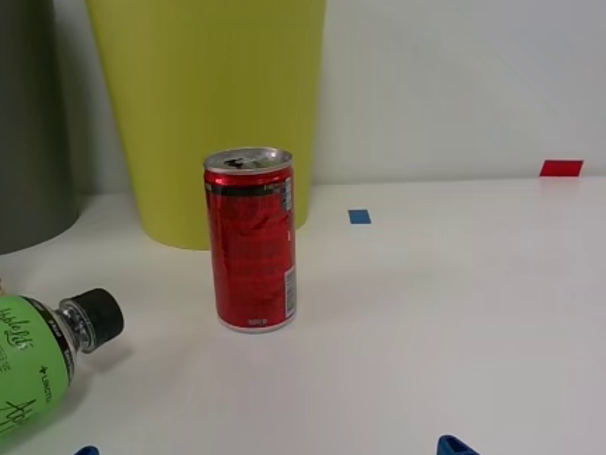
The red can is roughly 5 centimeters across.
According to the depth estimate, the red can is 31 centimeters from the camera.
